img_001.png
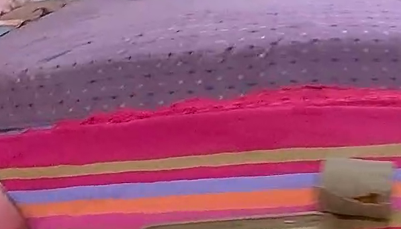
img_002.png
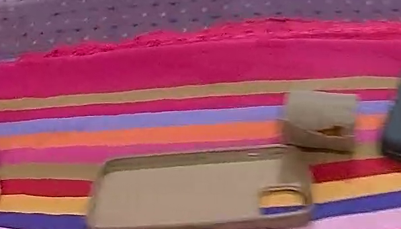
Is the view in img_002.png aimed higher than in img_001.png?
no
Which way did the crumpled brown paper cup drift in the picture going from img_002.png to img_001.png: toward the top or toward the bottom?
toward the bottom
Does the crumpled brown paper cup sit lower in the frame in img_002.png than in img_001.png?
no
